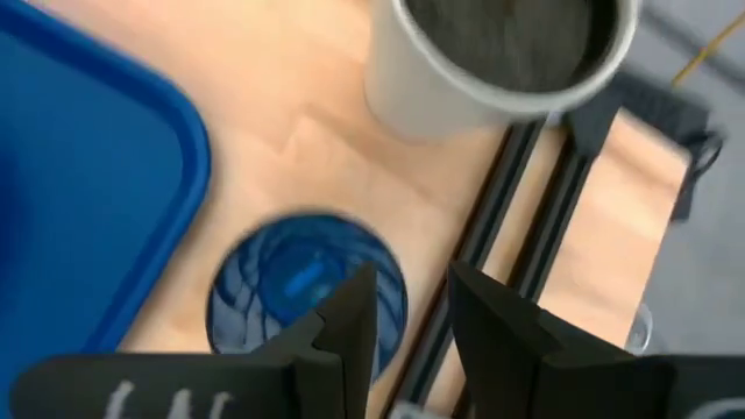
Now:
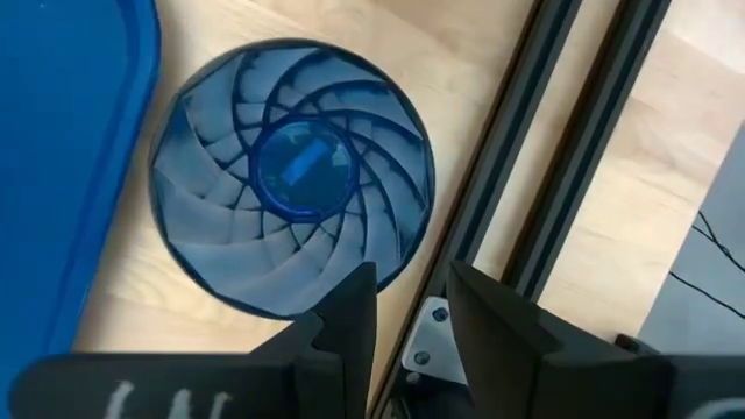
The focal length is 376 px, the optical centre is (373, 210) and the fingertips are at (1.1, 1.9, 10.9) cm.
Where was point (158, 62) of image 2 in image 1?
[207, 190]
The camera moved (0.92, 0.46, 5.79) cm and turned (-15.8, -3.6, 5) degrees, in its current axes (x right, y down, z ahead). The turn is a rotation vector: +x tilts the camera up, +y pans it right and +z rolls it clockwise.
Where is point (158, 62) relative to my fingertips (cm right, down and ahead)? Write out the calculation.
In image 1: (207, 190)
Lens distortion: small
Corrected for the turn = (207, 190) rotated by (15.8, 3.6, -5) degrees = (222, 98)
Shift in x = 222 - 158 = 64 px
Pixels from centre = 222 - 373 = -151 px
Depth = (focal length × move right - pixels from centre × move ahead) / shift = (376 × 0.92 - (-151) × 5.79) / 64 = (345.92 - (-874.29)) / 64 = 1220.21 / 64 = 19.1 cm
Right of the camera ≈ -11.1 cm
Down from the camera ≈ -7.6 cm
Offset = (right, down, depth) - fingertips = (-11.1, -7.6, 19.1) - (1.1, 1.9, 10.9) = (-12.2, -9.5, 8.2) cm
Between the fingers? no
